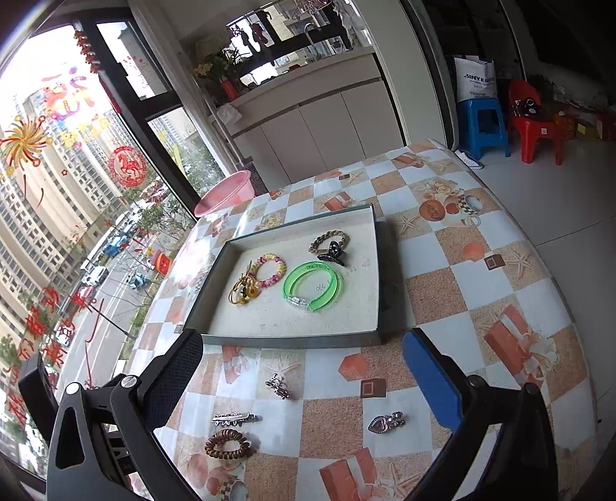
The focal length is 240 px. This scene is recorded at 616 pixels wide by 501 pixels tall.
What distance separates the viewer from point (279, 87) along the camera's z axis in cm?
116.0

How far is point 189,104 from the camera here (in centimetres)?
121.8

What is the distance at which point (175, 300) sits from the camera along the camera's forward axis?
0.451 metres

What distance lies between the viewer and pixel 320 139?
1.427 meters

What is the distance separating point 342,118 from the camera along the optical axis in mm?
1295

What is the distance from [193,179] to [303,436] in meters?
1.550

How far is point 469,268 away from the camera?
0.233m

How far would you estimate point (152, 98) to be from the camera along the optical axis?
979 mm

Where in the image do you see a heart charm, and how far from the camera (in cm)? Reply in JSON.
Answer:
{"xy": [384, 422], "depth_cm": 16.9}

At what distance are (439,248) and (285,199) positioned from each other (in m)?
0.379

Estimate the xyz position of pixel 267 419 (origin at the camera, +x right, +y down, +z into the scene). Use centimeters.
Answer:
(-3.8, 17.3, 22.1)

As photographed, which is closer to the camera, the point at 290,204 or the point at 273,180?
the point at 290,204

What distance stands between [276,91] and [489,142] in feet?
4.824

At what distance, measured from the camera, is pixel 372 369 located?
0.708 feet

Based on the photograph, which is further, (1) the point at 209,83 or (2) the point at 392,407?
(1) the point at 209,83

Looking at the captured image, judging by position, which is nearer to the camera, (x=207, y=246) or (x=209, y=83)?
(x=207, y=246)

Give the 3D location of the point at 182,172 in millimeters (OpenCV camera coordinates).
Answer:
(-742, -565, 1266)

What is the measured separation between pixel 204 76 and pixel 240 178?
33.99 inches
